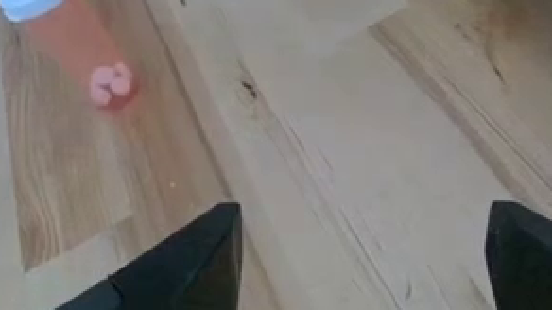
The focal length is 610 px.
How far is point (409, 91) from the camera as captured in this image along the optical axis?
0.218m

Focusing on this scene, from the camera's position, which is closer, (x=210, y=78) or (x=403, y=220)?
(x=403, y=220)

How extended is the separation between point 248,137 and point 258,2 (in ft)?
0.251

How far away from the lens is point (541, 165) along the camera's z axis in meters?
0.185

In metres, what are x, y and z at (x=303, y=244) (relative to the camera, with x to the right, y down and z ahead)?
(0.009, 0.028, 0.197)

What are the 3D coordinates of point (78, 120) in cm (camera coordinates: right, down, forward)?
(-8.4, -1.5, 26.7)

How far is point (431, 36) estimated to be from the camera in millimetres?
230

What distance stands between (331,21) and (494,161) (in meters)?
0.096

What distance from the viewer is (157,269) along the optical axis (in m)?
0.080

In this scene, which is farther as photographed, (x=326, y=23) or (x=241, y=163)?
(x=326, y=23)

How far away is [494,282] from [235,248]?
0.043m

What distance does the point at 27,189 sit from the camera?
0.252 m

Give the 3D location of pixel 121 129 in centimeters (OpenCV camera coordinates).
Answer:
(-6.3, -1.1, 25.5)

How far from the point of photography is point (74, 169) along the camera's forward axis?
0.251 metres

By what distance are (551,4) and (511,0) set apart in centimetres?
1.5

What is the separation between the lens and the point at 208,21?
278 mm

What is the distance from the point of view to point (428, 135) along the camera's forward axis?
20.5cm

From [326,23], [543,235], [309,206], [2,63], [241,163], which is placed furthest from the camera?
[2,63]

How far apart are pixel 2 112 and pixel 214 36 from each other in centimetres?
10.5

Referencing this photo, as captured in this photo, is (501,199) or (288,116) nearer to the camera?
(501,199)

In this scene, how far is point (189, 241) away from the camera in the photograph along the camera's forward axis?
3.52 inches

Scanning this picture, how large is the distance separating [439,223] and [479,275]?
0.020 metres

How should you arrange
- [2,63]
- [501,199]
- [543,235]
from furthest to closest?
[2,63], [501,199], [543,235]
